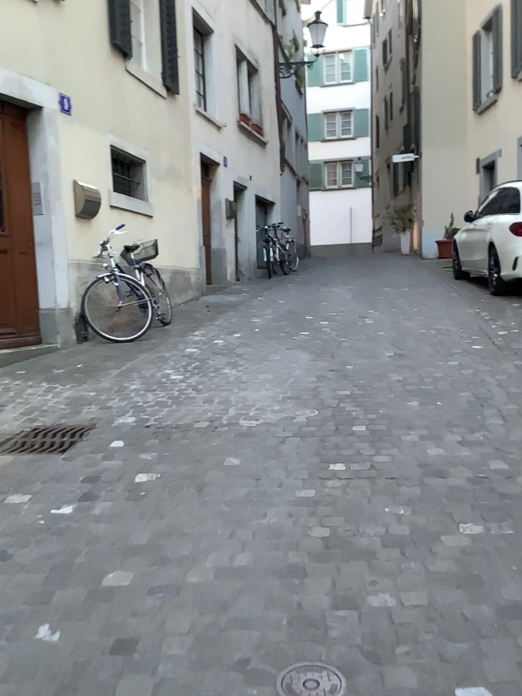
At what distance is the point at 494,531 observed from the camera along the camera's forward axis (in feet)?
9.10

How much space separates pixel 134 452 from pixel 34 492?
62cm

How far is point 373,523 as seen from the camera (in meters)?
2.91

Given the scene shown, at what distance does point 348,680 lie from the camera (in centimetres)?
198

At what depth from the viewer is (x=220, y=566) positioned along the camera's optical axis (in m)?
2.63

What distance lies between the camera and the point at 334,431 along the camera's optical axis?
160 inches

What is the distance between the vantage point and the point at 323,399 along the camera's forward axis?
4.70m

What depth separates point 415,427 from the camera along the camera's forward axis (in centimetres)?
407

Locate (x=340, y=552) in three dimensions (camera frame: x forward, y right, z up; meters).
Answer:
(2.69, 0.29, -0.73)

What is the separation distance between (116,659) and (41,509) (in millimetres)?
1191

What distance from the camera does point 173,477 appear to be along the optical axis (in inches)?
137

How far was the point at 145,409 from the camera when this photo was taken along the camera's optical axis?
4645 mm

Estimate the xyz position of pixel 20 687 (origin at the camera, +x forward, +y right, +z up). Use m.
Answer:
(2.02, -0.66, -0.93)

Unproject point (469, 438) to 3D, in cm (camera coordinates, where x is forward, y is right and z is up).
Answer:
(385, 106, -46)

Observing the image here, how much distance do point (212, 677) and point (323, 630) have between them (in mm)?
371
